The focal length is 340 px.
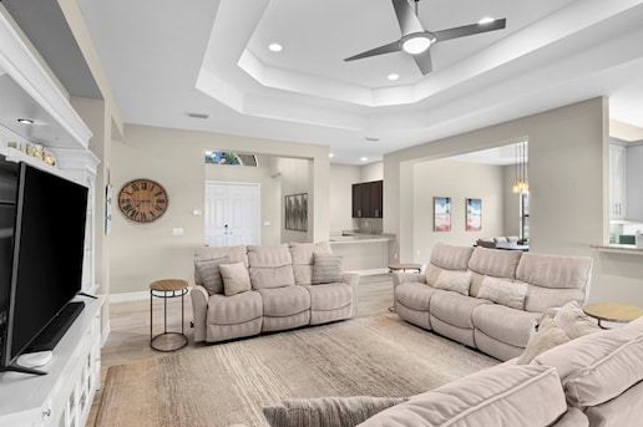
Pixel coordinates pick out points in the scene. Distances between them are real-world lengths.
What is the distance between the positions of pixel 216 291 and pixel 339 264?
1545mm

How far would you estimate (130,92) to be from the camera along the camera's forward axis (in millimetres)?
4059

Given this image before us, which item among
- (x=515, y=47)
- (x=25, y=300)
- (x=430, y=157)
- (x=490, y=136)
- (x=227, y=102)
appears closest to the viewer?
(x=25, y=300)

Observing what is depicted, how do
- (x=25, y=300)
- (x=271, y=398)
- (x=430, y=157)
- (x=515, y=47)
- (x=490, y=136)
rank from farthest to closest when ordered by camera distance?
(x=430, y=157) > (x=490, y=136) > (x=515, y=47) > (x=271, y=398) > (x=25, y=300)

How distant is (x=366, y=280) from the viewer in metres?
6.81

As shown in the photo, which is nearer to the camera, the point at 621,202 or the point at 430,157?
the point at 621,202

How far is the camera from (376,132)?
5756 mm

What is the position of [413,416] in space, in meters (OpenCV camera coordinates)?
(0.19, 0.43, 0.72)

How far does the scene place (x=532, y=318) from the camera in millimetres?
2889

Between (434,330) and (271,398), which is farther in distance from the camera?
(434,330)

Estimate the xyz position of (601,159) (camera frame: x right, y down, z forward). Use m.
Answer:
(3.26, -0.62, 3.91)

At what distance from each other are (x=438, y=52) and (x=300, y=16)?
1659 mm

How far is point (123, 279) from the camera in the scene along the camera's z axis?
5350 millimetres

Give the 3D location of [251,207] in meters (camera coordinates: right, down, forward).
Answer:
(-1.85, -0.16, 9.15)

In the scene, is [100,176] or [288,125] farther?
[288,125]

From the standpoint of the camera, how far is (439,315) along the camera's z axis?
3.63 meters

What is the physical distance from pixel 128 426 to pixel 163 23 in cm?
285

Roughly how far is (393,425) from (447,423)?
0.37 ft

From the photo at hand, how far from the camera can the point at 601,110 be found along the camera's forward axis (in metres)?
3.92

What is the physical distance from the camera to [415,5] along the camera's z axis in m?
2.97

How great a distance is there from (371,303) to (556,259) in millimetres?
2584

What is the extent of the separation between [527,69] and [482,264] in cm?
220

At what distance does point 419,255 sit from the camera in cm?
802
